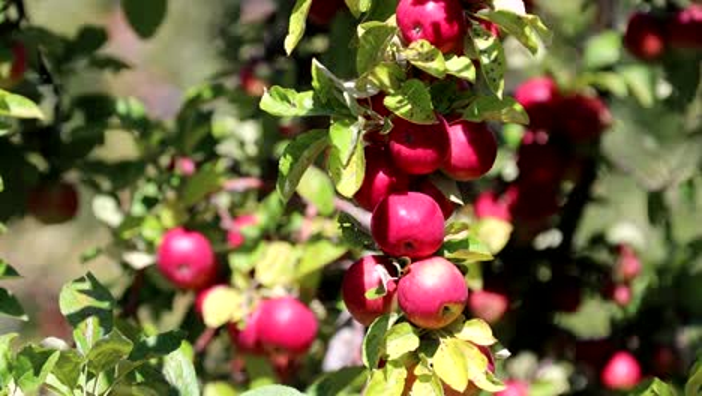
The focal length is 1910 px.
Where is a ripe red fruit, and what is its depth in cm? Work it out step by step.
Pixel: (432, 293)
Edge pixels: (419, 326), (444, 258)
Size in the image = √((444 - 419)² + (326 - 258)²) = 72 px
True size ≈ 6.4 cm
Depth = focal length × true size / size in the image = 1910 × 6.4 / 72 = 169.8 cm
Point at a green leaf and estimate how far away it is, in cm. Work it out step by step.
Pixel: (87, 309)
Edge pixels: (83, 276), (89, 350)
Size in the image = √((89 - 83)² + (350 - 276)²) = 74 px
True size ≈ 7.3 cm
Depth = focal length × true size / size in the image = 1910 × 7.3 / 74 = 188.4 cm
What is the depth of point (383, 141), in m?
1.768
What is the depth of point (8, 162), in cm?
241.0
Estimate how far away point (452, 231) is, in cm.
178.0
